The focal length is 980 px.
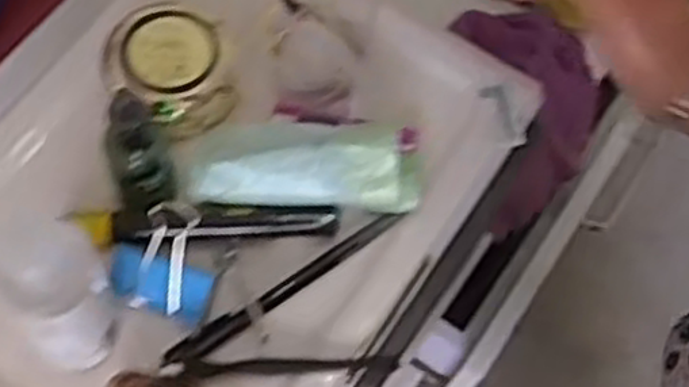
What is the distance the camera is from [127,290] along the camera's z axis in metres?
0.468

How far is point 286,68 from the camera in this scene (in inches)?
20.77

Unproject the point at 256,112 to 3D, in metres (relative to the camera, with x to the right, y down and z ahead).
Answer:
(-0.047, -0.043, 0.522)

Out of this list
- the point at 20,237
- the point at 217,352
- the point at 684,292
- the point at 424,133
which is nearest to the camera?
the point at 20,237

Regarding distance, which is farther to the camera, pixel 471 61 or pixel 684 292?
pixel 684 292

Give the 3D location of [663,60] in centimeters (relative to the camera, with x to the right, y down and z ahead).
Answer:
(14.6, -6.1, 45.6)

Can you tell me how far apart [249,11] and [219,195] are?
0.366 feet

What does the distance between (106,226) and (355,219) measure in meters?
0.125

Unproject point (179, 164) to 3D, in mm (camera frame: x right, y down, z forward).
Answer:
(-82, -15, 488)

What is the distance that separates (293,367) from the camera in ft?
1.534

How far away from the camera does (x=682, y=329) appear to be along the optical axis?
46.4 cm

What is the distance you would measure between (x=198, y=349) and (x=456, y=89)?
197 mm

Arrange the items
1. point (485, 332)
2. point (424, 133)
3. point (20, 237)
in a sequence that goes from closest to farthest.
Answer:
1. point (20, 237)
2. point (424, 133)
3. point (485, 332)

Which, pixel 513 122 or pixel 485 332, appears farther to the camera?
pixel 485 332

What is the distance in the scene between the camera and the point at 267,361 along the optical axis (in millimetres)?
466

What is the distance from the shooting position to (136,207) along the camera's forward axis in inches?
19.26

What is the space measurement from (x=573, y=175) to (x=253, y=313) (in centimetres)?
34.8

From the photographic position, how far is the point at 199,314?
47.1cm

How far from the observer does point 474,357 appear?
28.93 inches

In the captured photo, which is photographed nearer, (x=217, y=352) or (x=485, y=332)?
(x=217, y=352)

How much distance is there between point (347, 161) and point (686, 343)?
17.9 cm

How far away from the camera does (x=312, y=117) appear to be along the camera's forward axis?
0.521m

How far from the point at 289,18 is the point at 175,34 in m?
0.066
